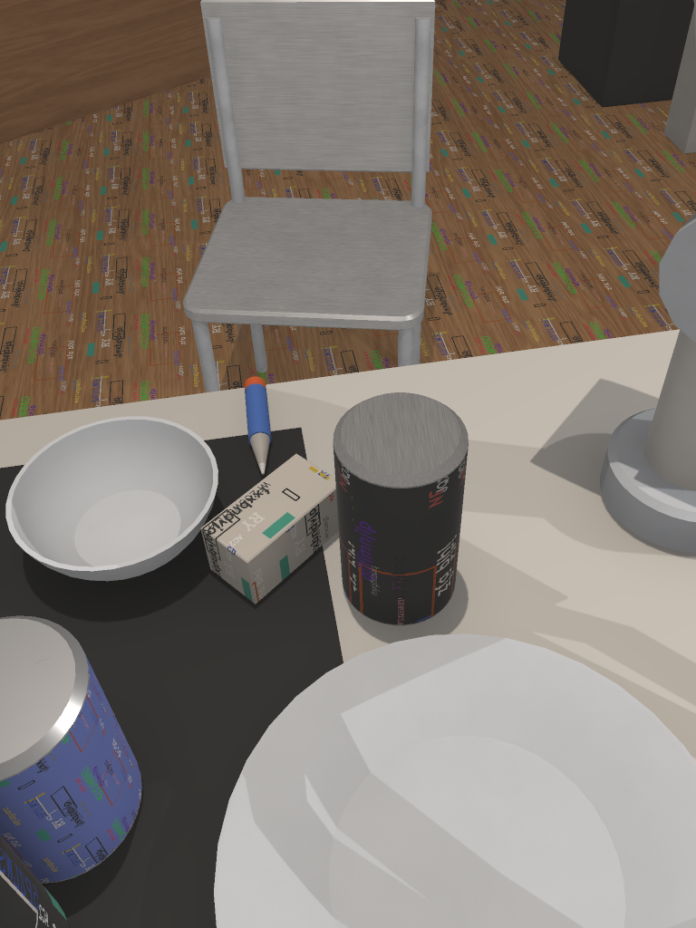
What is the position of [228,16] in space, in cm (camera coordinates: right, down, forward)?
(-21.6, -81.0, 152.3)

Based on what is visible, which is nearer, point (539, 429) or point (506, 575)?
point (506, 575)

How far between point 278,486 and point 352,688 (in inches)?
5.09

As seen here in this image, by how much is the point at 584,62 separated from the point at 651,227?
106.4cm

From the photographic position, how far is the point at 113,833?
38.0 cm

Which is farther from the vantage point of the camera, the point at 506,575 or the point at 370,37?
the point at 370,37

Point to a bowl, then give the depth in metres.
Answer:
(113, 497), 0.542 metres

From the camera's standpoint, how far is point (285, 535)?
1.553ft

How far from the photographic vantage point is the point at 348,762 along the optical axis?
16.11 inches

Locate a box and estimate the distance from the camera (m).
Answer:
(273, 527), 0.473 m

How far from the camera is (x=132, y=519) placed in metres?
0.529

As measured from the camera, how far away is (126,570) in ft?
1.506

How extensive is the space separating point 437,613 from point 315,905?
168 mm

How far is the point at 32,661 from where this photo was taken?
1.105 ft

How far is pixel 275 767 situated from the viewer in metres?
0.399

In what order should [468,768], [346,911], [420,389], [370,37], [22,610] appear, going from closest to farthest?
[346,911]
[468,768]
[22,610]
[420,389]
[370,37]

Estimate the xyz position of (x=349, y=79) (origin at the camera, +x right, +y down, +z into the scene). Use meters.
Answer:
(0.003, -0.722, 1.578)

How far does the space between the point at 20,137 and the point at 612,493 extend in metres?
3.182

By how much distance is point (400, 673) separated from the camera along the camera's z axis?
17.04 inches
